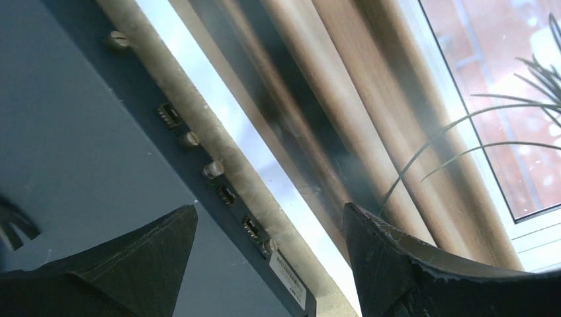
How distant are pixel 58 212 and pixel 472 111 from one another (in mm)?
266

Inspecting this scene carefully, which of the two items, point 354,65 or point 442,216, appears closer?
point 354,65

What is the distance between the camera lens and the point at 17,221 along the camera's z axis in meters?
0.187

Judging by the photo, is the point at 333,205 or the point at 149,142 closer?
the point at 149,142

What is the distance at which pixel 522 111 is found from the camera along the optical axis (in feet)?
0.525

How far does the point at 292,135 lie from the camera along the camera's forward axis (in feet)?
0.599

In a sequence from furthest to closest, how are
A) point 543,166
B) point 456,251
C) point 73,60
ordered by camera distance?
point 456,251
point 543,166
point 73,60

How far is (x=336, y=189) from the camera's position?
0.635 ft

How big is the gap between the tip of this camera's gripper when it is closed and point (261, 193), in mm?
57

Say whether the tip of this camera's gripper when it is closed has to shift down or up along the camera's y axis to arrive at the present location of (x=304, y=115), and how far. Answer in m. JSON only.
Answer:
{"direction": "up", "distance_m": 0.053}

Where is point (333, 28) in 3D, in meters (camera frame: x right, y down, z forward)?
(0.027, -0.073, 0.156)

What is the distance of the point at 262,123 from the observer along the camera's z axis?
18.2 centimetres

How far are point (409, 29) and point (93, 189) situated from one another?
8.10 inches

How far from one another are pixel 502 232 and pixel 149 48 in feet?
0.860

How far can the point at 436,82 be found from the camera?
0.525 ft

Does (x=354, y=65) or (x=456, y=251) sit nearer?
(x=354, y=65)

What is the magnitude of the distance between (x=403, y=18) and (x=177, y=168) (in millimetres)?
148

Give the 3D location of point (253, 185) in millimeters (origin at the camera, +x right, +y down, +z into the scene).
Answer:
(-23, 18, 203)

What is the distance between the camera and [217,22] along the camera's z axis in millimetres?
162

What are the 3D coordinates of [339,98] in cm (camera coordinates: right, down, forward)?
(3.3, -3.7, 17.0)

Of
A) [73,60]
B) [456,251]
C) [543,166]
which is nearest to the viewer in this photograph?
[73,60]

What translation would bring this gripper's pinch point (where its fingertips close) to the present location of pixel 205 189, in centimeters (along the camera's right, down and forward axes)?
(-4.1, -0.8, 2.8)

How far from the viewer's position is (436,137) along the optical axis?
0.172m

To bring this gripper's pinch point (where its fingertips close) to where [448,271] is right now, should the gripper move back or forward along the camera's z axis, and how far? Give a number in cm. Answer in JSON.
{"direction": "back", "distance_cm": 8.6}

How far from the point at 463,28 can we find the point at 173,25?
0.528 feet

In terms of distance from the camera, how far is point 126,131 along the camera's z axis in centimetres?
15.3

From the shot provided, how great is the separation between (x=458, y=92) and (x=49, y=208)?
26.4cm
